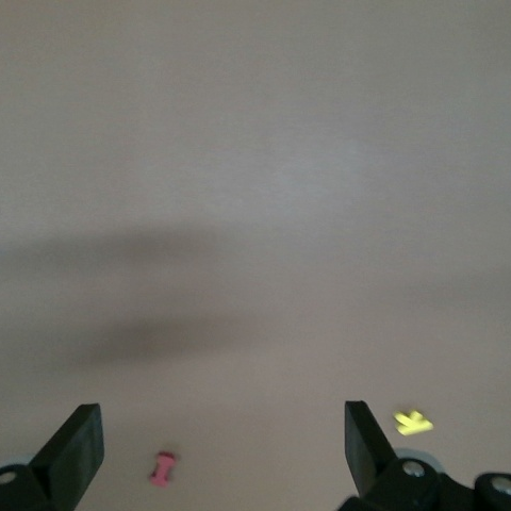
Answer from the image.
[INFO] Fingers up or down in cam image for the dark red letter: down
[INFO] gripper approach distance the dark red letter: 217 mm
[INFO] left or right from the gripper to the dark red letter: left
